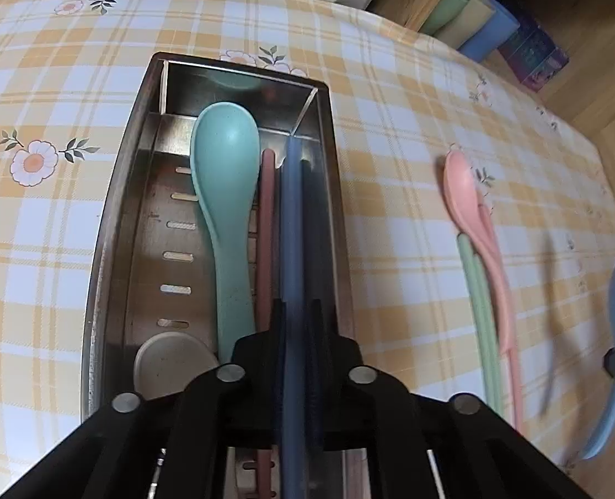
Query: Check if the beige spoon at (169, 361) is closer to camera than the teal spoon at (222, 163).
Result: Yes
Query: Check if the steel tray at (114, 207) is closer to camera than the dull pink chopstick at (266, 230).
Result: Yes
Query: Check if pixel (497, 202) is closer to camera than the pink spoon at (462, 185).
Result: No
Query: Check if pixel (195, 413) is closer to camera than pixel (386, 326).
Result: Yes
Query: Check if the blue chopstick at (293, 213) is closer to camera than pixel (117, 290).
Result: No
